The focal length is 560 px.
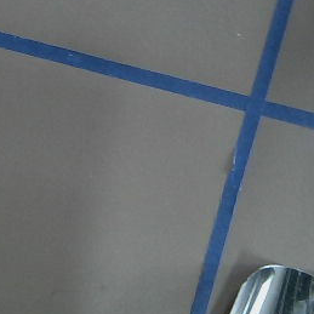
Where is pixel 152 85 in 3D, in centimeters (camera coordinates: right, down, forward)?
(-0.3, -4.6, 35.8)

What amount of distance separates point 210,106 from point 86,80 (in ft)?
0.264

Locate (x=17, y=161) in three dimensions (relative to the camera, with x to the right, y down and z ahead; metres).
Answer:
(-0.090, 0.003, 0.355)

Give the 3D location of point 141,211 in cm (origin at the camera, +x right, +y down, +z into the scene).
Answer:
(-1.0, 3.5, 36.0)

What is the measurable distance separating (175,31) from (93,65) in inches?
2.22

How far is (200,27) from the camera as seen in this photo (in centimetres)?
35.9

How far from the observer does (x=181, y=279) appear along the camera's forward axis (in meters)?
0.362

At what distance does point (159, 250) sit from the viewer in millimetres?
361

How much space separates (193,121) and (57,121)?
0.087m

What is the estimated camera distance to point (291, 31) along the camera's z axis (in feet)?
1.186

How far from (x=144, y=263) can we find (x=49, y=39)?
0.514ft

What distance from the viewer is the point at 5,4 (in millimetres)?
353

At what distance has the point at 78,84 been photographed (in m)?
0.356

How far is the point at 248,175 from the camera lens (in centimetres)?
36.2

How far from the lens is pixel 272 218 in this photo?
1.192 feet

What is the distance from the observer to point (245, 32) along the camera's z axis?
0.360m

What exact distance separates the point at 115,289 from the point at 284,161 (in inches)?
5.28

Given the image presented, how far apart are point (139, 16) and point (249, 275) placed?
0.586 ft
